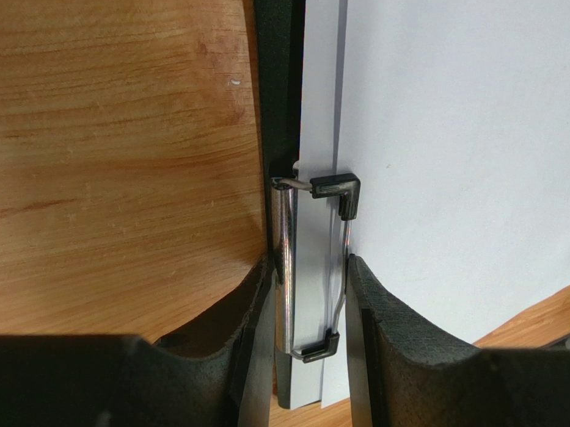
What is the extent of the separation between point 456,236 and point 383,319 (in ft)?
0.39

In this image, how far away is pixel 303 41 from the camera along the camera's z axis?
105 millimetres

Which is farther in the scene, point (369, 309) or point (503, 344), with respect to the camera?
point (503, 344)

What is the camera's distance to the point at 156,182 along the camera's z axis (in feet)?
0.38

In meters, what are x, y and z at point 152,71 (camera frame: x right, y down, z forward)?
(-0.032, -0.035, 0.100)

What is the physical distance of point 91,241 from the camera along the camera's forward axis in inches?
4.72

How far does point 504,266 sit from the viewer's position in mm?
223

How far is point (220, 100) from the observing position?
11.0 centimetres

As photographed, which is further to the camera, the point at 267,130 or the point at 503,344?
the point at 503,344

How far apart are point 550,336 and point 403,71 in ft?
1.24

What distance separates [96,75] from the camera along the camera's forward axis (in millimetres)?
96

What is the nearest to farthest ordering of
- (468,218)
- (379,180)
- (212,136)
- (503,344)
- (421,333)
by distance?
(421,333) < (212,136) < (379,180) < (468,218) < (503,344)

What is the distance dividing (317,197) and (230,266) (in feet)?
0.14

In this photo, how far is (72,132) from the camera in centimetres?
10.1

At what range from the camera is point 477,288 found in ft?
0.74

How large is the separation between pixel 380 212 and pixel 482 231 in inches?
2.84

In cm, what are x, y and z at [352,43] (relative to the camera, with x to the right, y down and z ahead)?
(1.9, -4.7, 10.9)
